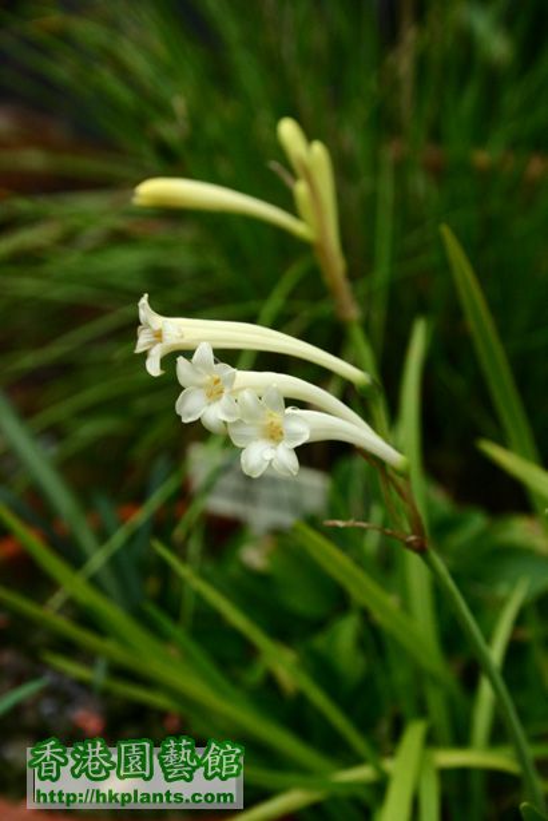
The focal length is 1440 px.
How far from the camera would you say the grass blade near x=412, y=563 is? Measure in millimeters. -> 487 millimeters.
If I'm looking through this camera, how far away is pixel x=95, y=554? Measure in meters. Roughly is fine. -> 0.54 meters.
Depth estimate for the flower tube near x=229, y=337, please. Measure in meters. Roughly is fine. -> 0.37 meters.
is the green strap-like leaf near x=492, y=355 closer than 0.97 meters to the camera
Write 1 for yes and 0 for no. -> 1
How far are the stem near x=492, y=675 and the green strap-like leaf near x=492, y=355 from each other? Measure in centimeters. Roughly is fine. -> 10 centimeters.
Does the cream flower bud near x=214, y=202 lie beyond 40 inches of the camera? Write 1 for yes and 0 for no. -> 0
